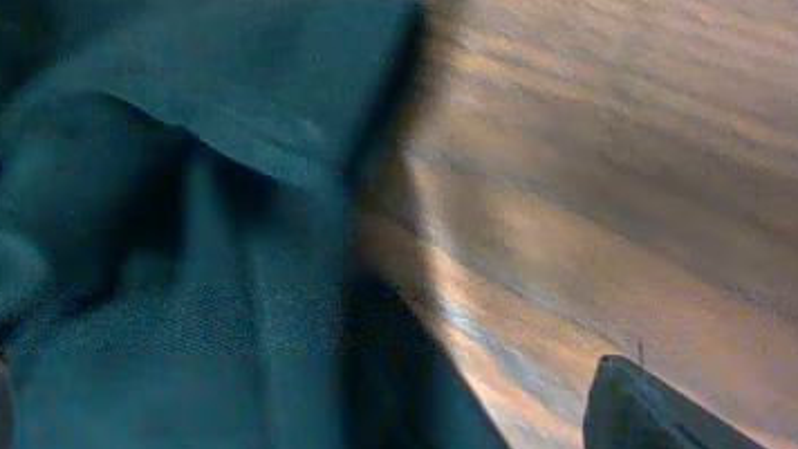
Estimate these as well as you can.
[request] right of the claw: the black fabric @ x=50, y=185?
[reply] No.
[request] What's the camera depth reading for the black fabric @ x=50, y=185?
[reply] Approx. 18.1 cm.
